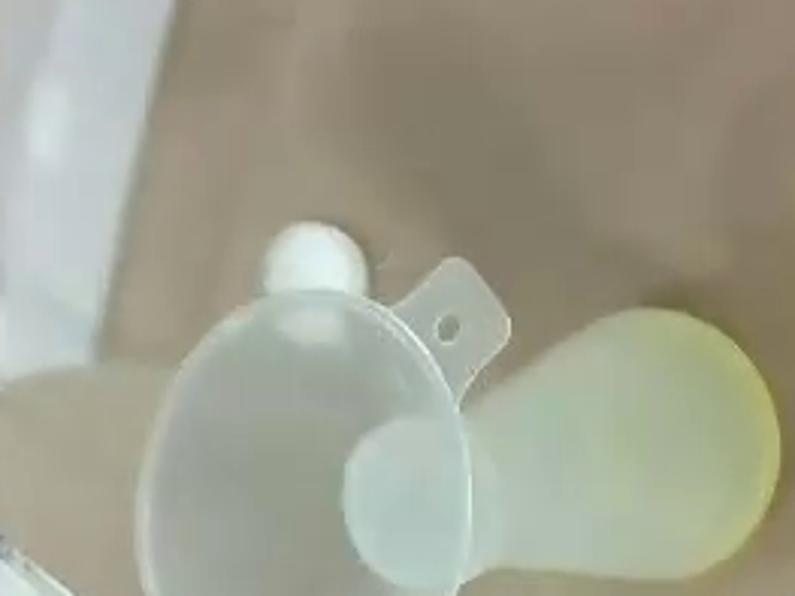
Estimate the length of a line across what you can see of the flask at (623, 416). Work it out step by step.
True size ≈ 10.8 cm
Edges: (621, 313), (627, 579)
Size in the image = √((627 - 621)² + (579 - 313)²) = 266 px
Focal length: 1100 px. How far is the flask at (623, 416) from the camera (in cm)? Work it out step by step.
Distance = focal length × true size / size in the image = 1100 × 10.8 / 266 = 44.7 cm
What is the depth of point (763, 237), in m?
0.393
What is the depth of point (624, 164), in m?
0.424
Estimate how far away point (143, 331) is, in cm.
60.6
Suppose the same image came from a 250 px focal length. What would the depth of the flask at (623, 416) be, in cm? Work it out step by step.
Distance = focal length × true size / size in the image = 250 × 10.8 / 266 = 10.2 cm
